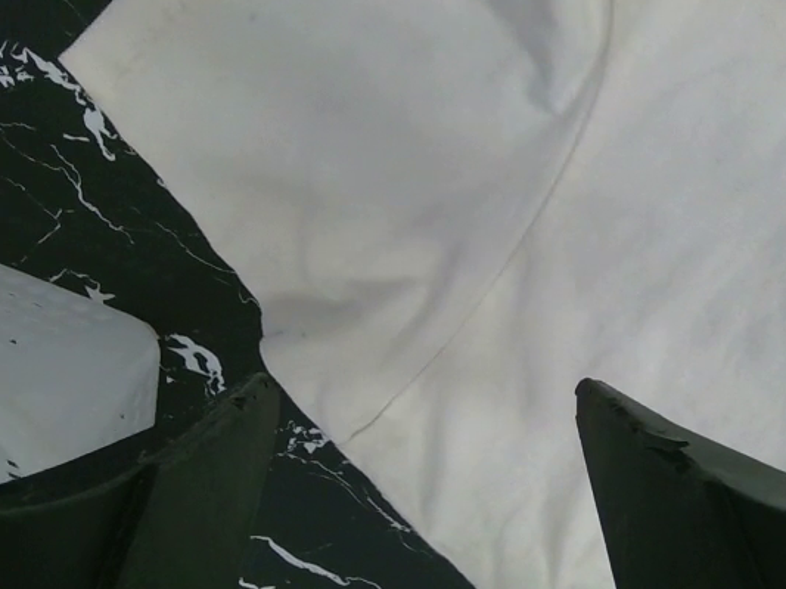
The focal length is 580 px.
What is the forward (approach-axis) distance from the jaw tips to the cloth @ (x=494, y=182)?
Close to 8.4 cm.
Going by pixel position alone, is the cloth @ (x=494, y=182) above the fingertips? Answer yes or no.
Yes.
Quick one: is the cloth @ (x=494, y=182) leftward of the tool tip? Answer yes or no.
no
